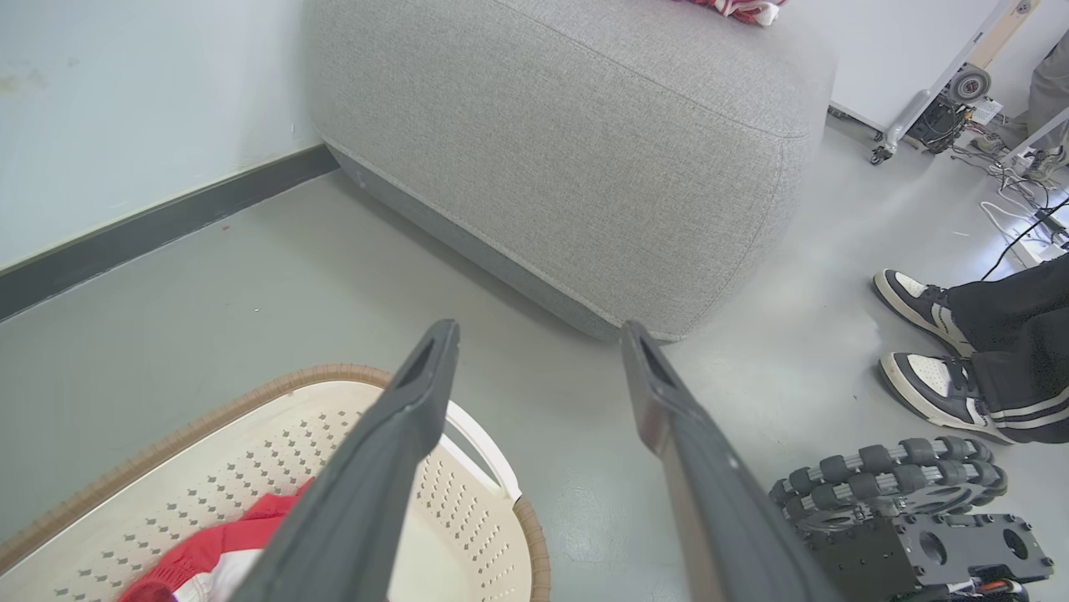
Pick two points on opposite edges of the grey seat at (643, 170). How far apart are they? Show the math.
Physical span ≈ 49.9 cm
Edge pixels: (345, 170), (808, 170)
Span in pixels = 808 − 345 = 463 px
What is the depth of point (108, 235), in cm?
39.7
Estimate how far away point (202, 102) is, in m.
0.41
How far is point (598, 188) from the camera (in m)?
0.34
